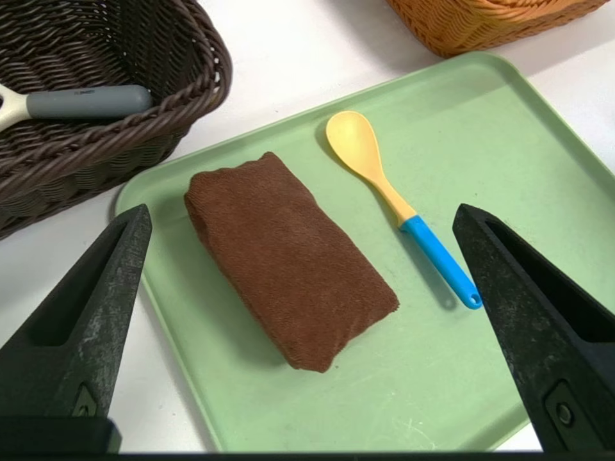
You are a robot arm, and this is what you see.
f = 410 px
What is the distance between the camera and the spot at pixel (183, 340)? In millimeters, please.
260 millimeters.
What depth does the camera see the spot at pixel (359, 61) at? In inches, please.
15.5 inches.
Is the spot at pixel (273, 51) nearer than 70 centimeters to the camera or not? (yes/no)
Yes.
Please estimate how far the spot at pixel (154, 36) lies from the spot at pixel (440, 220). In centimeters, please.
25.4 centimeters.
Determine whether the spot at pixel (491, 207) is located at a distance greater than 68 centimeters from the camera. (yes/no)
No.
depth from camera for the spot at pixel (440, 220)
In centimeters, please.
33.9 centimeters.
